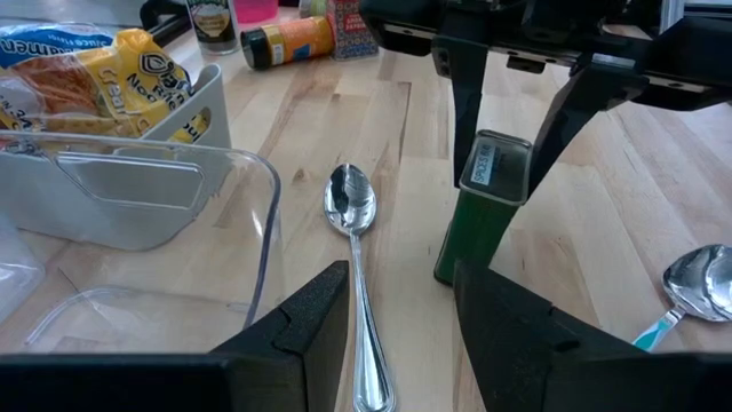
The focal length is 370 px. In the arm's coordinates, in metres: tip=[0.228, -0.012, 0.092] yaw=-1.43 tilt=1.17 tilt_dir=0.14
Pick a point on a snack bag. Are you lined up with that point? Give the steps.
Snack bag: at (86, 69)
Where the gripper would land if lowered straight down: (387, 407)
Error right in the picture ≈ -0.177 m
Error up in the picture ≈ 0.144 m
Picture right, in the arm's axes = (cos(yaw), sin(yaw)) = (cos(-1.43), sin(-1.43)) = (0.140, -0.990)
Picture up, in the arm's axes = (-sin(yaw), cos(yaw)) = (0.990, 0.140)
Move = error right × picture right + error up × picture up = -0.177 × (0.140, -0.990) + 0.144 × (0.990, 0.140) = (0.118, 0.195) m
Target = tip + move = (0.228, -0.012) + (0.118, 0.195) = (0.346, 0.183) m
Distance to move = √(0.118² + 0.195²) = 0.228 m
Lined up (within 0.02 m)? 0.228 ≥ 0.02, so no
